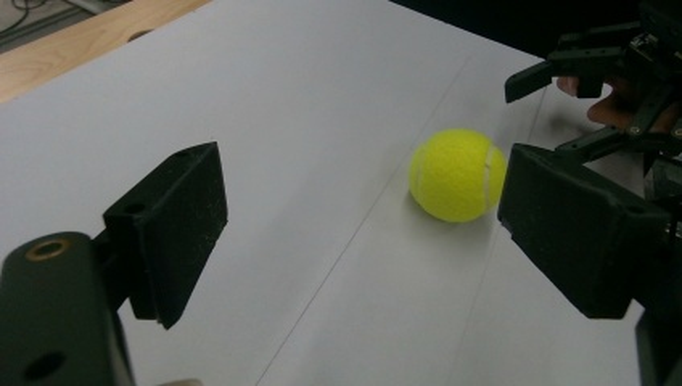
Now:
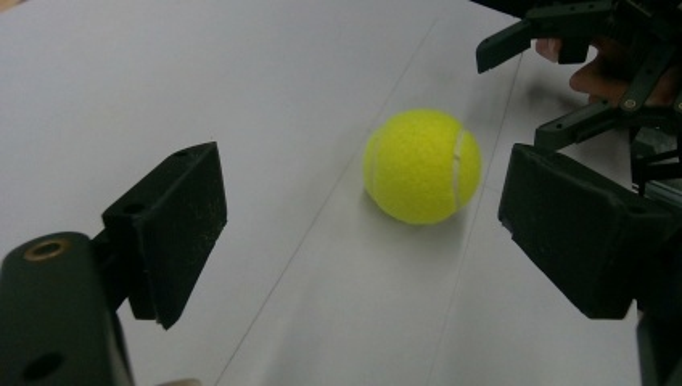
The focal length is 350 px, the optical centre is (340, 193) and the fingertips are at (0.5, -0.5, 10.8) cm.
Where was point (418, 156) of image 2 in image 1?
[456, 163]
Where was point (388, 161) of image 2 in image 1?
[432, 167]
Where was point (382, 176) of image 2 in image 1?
[426, 179]
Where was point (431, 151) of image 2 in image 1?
[467, 160]
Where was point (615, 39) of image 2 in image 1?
[625, 78]
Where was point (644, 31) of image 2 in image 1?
[648, 73]
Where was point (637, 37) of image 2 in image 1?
[642, 78]
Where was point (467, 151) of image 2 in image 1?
[496, 162]
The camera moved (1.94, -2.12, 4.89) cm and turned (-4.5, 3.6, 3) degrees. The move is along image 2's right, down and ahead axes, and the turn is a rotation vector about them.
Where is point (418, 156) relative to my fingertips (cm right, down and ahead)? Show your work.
Same point in image 1: (456, 163)
Lens distortion: small
With the camera's turn undone = (456, 163) rotated by (4.5, -3.6, -3) degrees = (431, 130)
Shift in y = 130 - 156 = -26 px
Pixels from centre = 130 - 193 = -63 px
Depth = (focal length * move down - pixels from centre * move ahead) / shift = (350 * (-2.12) - (-63) * 4.89) / (-26) = (-742 - (-308.07)) / (-26) = -433.93 / (-26) = 16.7 cm
Right of the camera = (x - centre x) * depth / focal length = (418 - 340) * 16.7 / 350 = 3.7 cm
Down from the camera = (y - centre y) * depth / focal length = (156 - 193) * 16.7 / 350 = -1.8 cm
From the fingertips = (right, down, depth) - fingertips = (3.7, -1.8, 16.7) - (0.5, -0.5, 10.8) = (3.2, -1.3, 5.9) cm
Between the fingers? no
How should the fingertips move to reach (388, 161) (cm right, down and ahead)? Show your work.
Same point in image 1: (432, 167)
Lens distortion: small
With the camera's turn undone = (432, 167) rotated by (4.5, -3.6, -3) degrees = (407, 136)
Shift in y = 136 - 161 = -25 px
Pixels from centre = 136 - 193 = -57 px
Depth = (focal length * move down - pixels from centre * move ahead) / shift = (350 * (-2.12) - (-57) * 4.89) / (-25) = (-742 - (-278.73)) / (-25) = -463.27 / (-25) = 18.5 cm
Right of the camera = (x - centre x) * depth / focal length = (388 - 340) * 18.5 / 350 = 2.5 cm
Down from the camera = (y - centre y) * depth / focal length = (161 - 193) * 18.5 / 350 = -1.7 cm
From the fingertips = (right, down, depth) - fingertips = (2.5, -1.7, 18.5) - (0.5, -0.5, 10.8) = (2.0, -1.2, 7.7) cm
Between the fingers? no
